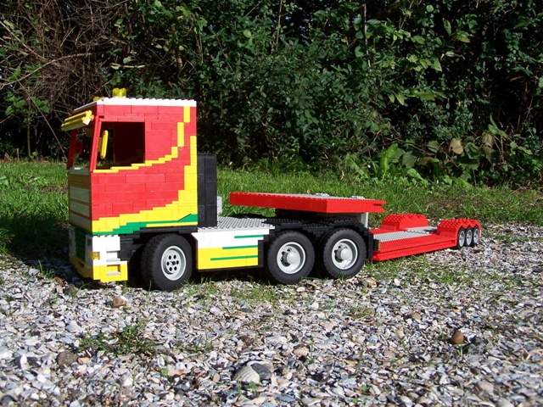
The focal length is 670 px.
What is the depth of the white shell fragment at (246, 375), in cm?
49.7
